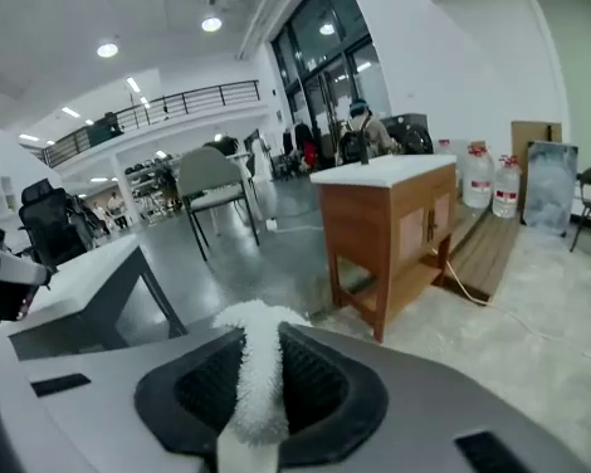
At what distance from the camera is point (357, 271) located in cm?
120.6

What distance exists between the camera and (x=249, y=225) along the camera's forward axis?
1983 mm

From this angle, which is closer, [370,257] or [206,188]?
[370,257]

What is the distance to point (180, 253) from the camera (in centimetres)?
161.7

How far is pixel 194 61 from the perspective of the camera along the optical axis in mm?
4374

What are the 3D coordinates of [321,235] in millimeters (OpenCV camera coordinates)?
(192, -4, 1416)

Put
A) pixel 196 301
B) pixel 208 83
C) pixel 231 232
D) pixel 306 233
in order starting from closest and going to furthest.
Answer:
pixel 196 301, pixel 306 233, pixel 231 232, pixel 208 83

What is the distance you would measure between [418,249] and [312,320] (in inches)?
26.92

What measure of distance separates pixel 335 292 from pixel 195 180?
113.9cm

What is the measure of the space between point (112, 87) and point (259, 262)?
7628 millimetres

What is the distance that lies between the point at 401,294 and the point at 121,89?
8.251 metres

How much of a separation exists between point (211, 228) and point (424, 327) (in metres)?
2.263

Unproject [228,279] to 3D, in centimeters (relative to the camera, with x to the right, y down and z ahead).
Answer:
(-39.9, 26.5, 107.5)

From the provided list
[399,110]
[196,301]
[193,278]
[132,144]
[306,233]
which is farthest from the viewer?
[132,144]

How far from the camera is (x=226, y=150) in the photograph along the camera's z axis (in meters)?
1.796

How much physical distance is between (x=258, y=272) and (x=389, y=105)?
3.637 m

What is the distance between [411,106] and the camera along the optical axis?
2.328 m

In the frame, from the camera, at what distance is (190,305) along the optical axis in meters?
0.887

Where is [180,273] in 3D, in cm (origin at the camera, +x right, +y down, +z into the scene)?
(-84.7, 28.5, 123.5)

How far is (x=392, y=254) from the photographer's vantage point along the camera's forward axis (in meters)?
0.645

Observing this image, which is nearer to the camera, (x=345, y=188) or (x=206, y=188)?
(x=345, y=188)

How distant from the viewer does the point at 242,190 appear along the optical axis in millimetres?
1440

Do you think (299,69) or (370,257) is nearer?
(370,257)
